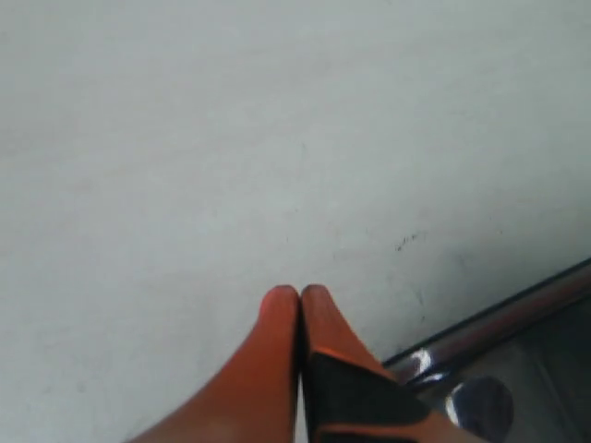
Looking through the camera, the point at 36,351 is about 19.8 centimeters away.
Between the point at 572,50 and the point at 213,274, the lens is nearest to the point at 213,274.
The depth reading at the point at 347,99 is 25.0 centimeters.
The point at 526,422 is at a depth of 20.5 centimeters.
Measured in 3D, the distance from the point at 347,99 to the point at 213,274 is 11.8 centimeters.
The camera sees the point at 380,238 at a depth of 22.7 centimeters.
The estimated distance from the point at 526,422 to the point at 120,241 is 20.3 centimeters.
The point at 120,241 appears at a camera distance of 21.6 centimeters.
